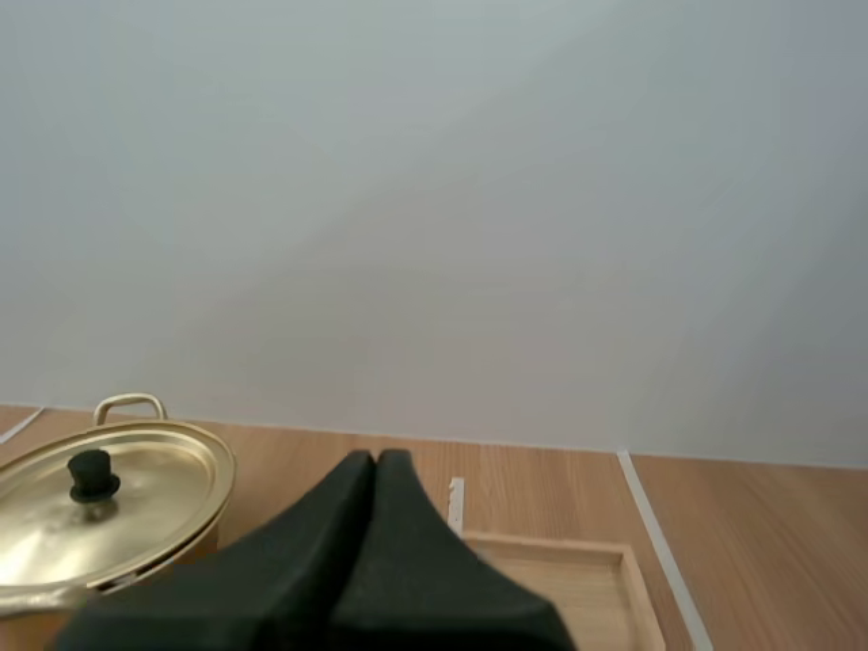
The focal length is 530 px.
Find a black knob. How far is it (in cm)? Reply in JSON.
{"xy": [95, 480], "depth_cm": 32.9}
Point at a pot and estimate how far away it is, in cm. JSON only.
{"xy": [115, 502], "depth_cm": 33.2}
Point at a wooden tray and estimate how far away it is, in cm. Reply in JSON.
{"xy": [592, 579], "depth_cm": 37.2}
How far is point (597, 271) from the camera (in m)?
0.458
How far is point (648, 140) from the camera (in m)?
0.411
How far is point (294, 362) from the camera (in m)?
0.520
